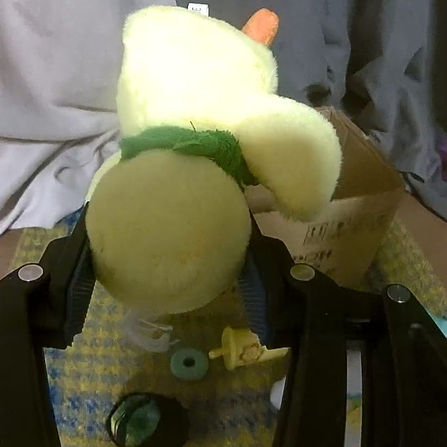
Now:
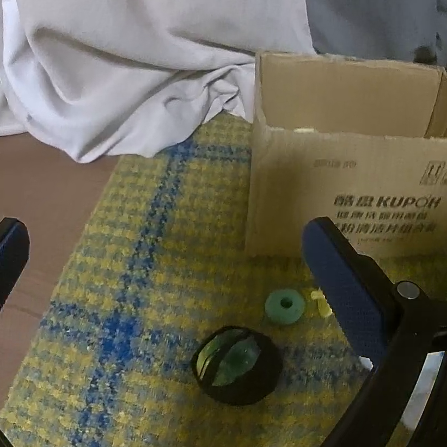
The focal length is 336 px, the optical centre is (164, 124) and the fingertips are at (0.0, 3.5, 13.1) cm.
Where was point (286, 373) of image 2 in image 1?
[200, 425]
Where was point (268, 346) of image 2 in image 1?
[172, 407]
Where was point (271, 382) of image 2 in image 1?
[179, 438]
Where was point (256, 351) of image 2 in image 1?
[158, 413]
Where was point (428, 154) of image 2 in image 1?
[311, 217]
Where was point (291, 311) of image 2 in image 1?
[195, 369]
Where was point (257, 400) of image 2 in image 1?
out of view
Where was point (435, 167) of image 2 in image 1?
[317, 228]
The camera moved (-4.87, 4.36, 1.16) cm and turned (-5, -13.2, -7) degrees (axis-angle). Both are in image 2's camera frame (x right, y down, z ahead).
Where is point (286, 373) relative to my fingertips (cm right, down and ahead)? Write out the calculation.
Match in image 1: (200, 425)
Lens distortion: too large to triangulate
Depth: about 19.9 cm
Right of the camera: about 9.7 cm
Down from the camera: about 19.9 cm
Offset = (right, down, depth) - fingertips = (9.7, 19.9, 19.9) - (0.0, 3.5, 13.1) = (9.7, 16.4, 6.8) cm
Between the fingers? no
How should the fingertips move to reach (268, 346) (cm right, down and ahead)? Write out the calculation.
Match in image 1: (172, 407)
Lens distortion: too large to triangulate
Depth: about 18.3 cm
Right of the camera: about 7.1 cm
Down from the camera: about 15.1 cm
Offset = (right, down, depth) - fingertips = (7.1, 15.1, 18.3) - (0.0, 3.5, 13.1) = (7.1, 11.6, 5.2) cm
Between the fingers? no
